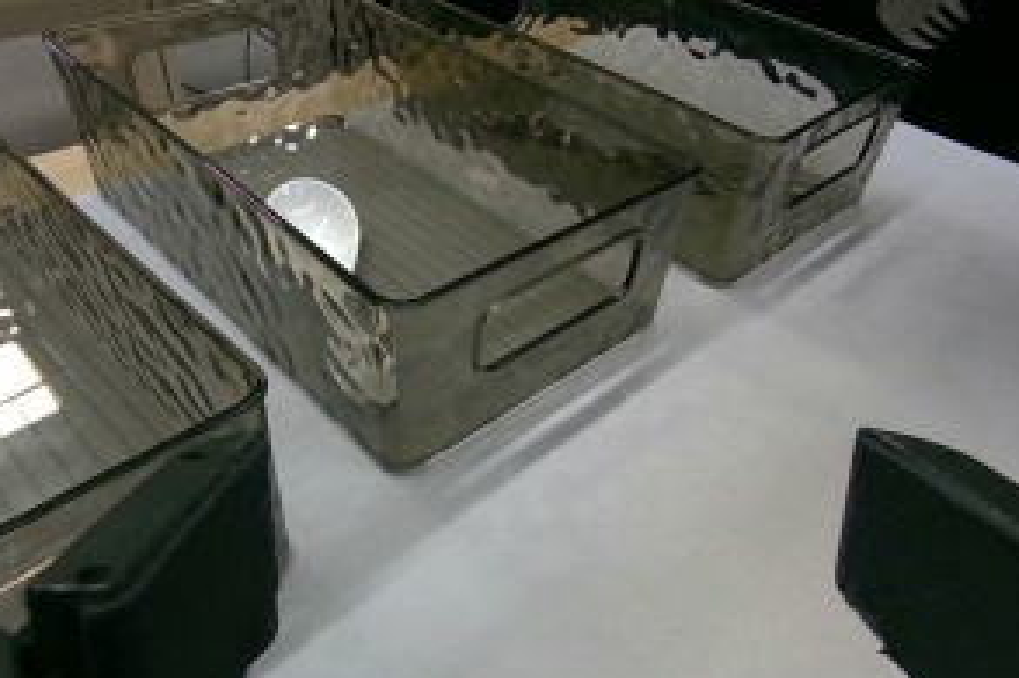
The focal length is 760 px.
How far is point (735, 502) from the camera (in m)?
0.27
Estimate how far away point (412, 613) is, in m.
0.23
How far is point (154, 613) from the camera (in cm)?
6.5
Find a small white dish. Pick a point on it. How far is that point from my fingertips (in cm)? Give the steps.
Where the fingertips would meet: at (565, 467), depth ~ 11.4 cm
Small white dish: at (307, 199), depth ~ 34.7 cm
Ahead = object depth - fingertip depth = 34.7 - 11.4 = 23.3 cm
Right of the fingertips ~ -9.8 cm
Down from the fingertips ~ -10.8 cm
Distance = sqrt(ahead**2 + right**2 + down**2) = sqrt(23.3**2 + (-9.8)**2 + (-10.8)**2) = 27.5 cm
